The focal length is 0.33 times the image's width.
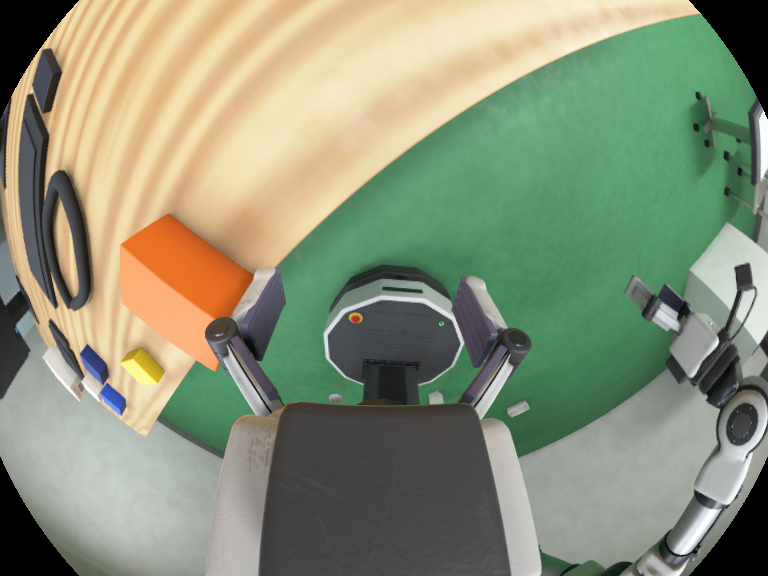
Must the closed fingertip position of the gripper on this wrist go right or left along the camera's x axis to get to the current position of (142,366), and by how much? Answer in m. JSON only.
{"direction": "left", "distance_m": 0.372}

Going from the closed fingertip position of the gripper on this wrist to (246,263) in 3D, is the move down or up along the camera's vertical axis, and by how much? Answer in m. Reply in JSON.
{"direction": "up", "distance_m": 0.020}

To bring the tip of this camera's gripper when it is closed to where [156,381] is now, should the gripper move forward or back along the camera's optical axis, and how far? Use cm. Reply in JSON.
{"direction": "forward", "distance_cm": 13.4}

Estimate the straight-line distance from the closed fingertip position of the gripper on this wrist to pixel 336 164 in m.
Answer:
0.080

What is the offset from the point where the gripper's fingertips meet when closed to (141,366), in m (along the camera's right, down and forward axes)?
(-0.372, 0.122, 0.115)

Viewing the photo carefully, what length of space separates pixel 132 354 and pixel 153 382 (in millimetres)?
59

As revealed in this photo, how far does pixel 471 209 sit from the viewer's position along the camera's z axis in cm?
89.5

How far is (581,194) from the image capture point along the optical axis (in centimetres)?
81.3

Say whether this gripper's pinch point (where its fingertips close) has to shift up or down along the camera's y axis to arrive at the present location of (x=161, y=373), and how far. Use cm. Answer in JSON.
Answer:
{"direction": "down", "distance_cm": 14.1}

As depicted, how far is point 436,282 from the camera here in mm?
1016

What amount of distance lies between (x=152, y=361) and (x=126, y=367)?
79mm

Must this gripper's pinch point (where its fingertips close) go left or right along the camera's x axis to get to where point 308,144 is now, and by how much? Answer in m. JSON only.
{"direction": "left", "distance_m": 0.039}

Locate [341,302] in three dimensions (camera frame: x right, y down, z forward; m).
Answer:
(-0.155, 0.053, 0.915)

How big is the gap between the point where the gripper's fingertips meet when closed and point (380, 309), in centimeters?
71.7

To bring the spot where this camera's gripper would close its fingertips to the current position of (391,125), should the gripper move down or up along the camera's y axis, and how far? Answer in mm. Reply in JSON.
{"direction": "up", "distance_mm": 96}

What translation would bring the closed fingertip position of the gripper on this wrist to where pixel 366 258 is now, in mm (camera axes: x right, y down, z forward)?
(-64, -121, 889)

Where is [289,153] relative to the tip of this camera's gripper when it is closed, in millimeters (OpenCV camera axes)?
(-52, -85, 0)

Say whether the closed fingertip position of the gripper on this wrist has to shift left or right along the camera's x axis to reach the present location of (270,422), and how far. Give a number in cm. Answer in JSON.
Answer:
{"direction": "left", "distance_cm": 1.9}

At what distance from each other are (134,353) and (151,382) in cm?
5.7

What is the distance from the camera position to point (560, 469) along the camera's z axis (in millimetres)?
2313
